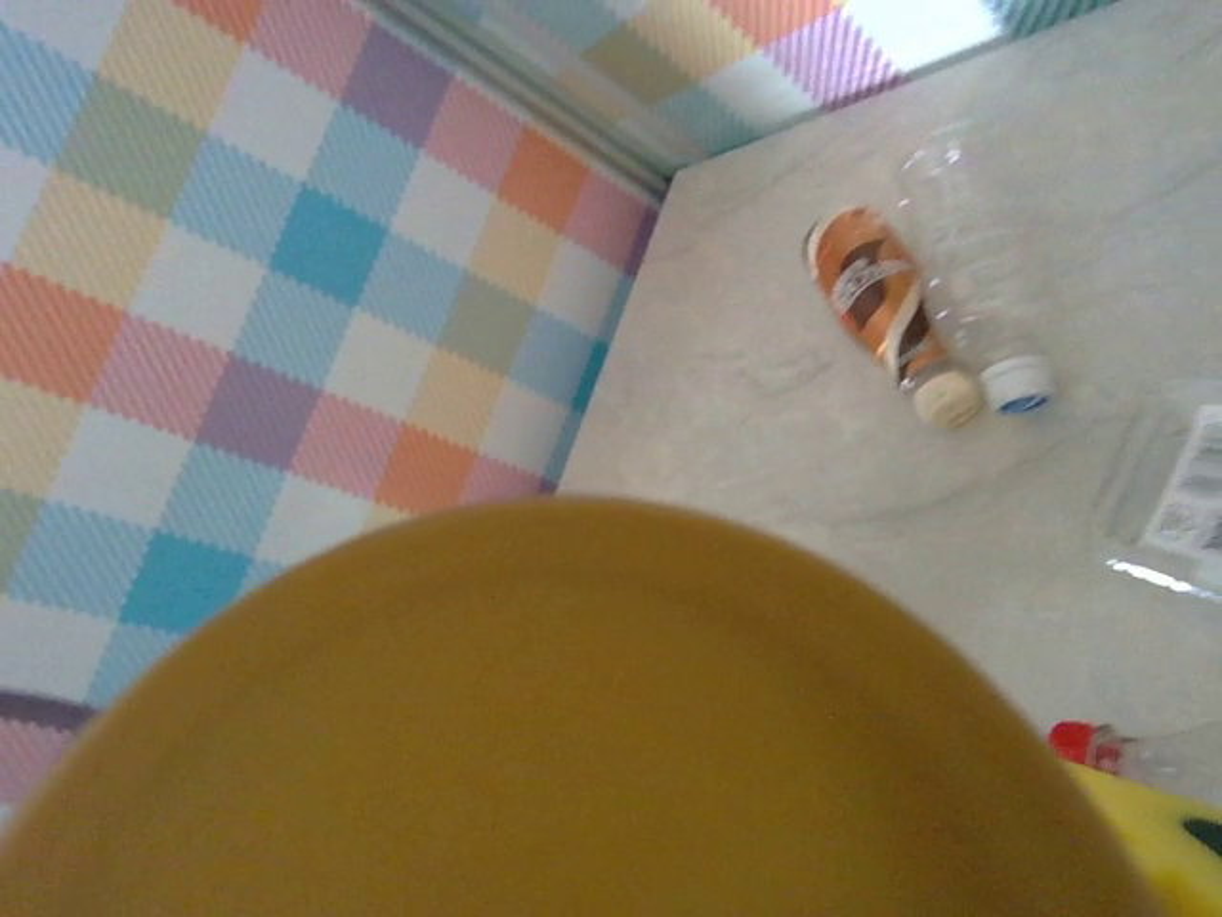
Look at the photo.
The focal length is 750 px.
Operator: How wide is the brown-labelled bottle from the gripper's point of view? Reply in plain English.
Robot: About 4.3 cm.
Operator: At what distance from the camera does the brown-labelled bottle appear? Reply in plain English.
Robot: It's roughly 46.3 cm from the lens.
